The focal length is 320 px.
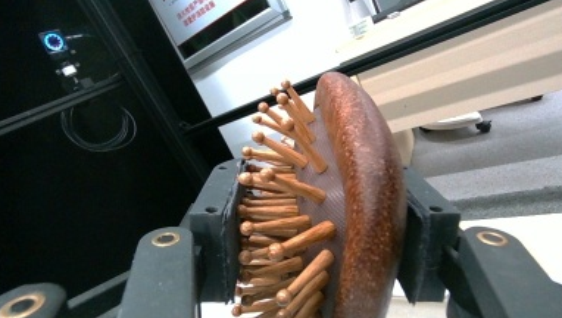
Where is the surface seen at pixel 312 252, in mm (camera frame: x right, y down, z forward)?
(9, 25, 86)

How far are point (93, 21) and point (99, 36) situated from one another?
2.16 inches

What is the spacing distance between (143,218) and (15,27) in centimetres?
81.7

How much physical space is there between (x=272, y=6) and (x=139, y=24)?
53.7cm

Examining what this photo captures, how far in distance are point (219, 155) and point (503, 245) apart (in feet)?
4.600

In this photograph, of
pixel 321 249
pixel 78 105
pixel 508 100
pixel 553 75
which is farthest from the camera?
pixel 78 105

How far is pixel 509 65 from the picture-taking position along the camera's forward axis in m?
1.047

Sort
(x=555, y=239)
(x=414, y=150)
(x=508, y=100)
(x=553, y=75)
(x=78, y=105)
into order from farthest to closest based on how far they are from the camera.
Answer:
(x=414, y=150) → (x=78, y=105) → (x=508, y=100) → (x=553, y=75) → (x=555, y=239)

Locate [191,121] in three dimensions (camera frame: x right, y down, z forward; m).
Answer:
(-0.386, -0.162, 1.393)

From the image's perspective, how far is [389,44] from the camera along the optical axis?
893mm

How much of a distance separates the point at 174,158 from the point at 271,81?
22.40 inches

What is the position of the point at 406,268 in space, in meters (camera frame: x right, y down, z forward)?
(0.034, 0.030, 0.086)

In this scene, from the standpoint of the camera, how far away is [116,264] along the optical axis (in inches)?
49.91

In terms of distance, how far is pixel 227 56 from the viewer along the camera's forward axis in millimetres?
1437

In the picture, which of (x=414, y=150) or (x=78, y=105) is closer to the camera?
(x=78, y=105)

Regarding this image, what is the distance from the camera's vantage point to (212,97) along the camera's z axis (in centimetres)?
158.2

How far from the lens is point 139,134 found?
1.383 meters

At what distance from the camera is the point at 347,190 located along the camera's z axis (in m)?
0.074

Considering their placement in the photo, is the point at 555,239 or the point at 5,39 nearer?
the point at 555,239

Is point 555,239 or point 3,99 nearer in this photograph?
point 555,239

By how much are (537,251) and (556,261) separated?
0.017 m

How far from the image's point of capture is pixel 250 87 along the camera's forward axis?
1.462 meters

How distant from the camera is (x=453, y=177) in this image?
1.412m
